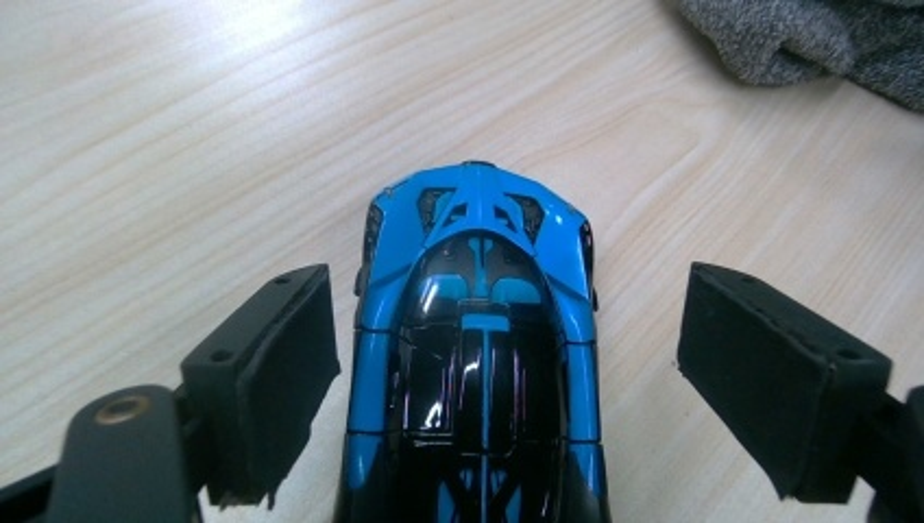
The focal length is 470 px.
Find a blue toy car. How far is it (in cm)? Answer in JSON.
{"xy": [473, 443], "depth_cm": 10.5}
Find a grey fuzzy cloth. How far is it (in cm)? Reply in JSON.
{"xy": [787, 40], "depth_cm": 18.5}
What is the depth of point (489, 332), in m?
0.11
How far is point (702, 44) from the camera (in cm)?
22.0
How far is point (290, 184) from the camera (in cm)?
16.5
